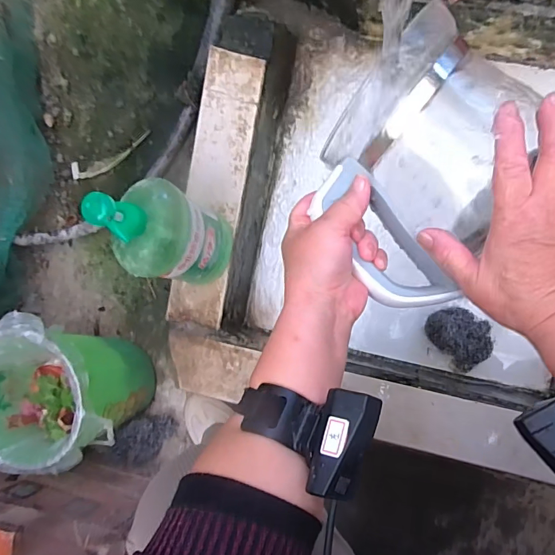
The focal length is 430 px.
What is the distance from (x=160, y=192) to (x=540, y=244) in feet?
1.39

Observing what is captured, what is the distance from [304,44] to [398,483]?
2.500ft

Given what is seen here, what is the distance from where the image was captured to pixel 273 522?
24.8cm

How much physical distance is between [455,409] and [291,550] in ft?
1.36

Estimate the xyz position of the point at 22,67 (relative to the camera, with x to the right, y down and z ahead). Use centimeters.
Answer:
(-43.2, -34.8, 90.4)

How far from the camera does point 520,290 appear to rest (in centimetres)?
28.2

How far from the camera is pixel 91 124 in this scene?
91.1cm

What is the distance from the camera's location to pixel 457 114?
1.340ft

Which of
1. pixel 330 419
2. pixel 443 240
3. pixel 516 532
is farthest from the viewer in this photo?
pixel 516 532

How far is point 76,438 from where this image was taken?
629 mm

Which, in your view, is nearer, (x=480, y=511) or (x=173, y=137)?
(x=480, y=511)

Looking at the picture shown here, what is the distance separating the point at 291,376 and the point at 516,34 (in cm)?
67.0

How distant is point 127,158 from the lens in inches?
35.01

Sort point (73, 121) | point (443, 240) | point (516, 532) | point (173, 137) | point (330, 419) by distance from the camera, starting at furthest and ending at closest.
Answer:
point (73, 121) → point (173, 137) → point (516, 532) → point (443, 240) → point (330, 419)

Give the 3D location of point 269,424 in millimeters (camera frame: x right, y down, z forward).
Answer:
(-4, 98, 275)

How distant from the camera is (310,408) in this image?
0.29 m

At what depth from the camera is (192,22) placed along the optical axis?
83.8 centimetres

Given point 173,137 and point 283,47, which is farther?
point 173,137

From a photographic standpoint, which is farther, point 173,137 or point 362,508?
point 173,137

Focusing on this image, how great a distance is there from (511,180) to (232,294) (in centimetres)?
51.7

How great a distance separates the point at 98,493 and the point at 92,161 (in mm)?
598

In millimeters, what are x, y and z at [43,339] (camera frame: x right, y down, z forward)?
(-318, 96, 642)

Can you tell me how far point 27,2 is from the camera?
940 mm
